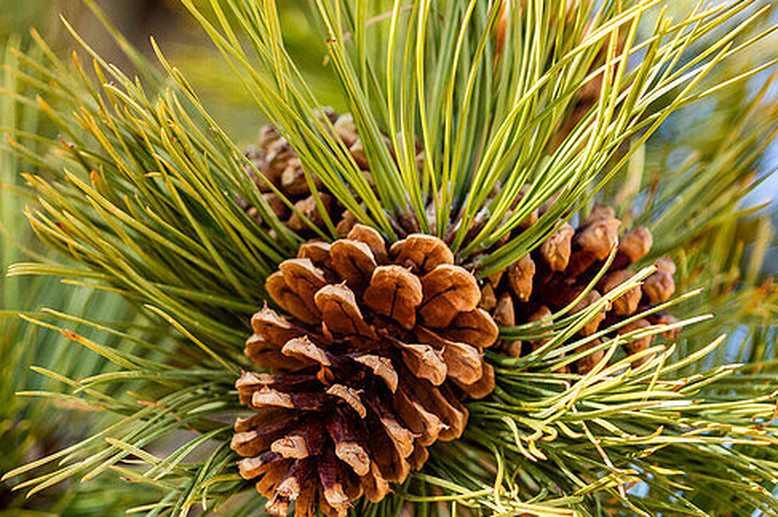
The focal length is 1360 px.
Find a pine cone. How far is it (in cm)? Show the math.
Pixel: (358, 369)
Edge pixels: (265, 509), (441, 243)
Span in pixels = √((441 − 265)² + (509 − 243)²) = 319 px
Physical span ≈ 7.5 cm
Distance from the camera = focal length × physical span ÷ span in pixels = 1360 × 7.5 ÷ 319 = 32.0 cm
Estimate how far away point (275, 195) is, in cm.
34.9
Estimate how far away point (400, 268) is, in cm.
30.9
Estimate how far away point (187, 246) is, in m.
0.346
